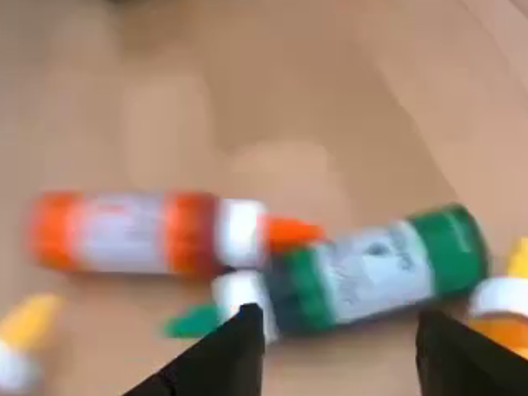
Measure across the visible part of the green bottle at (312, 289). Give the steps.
Real span ≈ 12.6 cm
Endpoints: (169, 331), (484, 241)
Apparent span = √((484 - 169)² + (331 - 241)²) = 328 px
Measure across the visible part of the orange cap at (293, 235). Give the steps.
Real span ≈ 2.3 cm
Endpoints: (267, 235), (323, 235)
Apparent span = 323 - 267 = 56 px
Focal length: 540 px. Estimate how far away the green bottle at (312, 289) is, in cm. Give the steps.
Depth = focal length × real span / apparent span = 540 × 12.6 / 328 = 20.7 cm
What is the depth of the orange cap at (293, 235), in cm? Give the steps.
Depth = focal length × real span / apparent span = 540 × 2.3 / 56 = 22.2 cm
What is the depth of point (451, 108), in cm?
27.6
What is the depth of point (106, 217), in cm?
21.8
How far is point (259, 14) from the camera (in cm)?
34.3
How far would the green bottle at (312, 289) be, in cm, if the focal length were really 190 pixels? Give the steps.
Depth = focal length × real span / apparent span = 190 × 12.6 / 328 = 7.3 cm
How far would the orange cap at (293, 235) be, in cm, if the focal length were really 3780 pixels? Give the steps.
Depth = focal length × real span / apparent span = 3780 × 2.3 / 56 = 155.2 cm
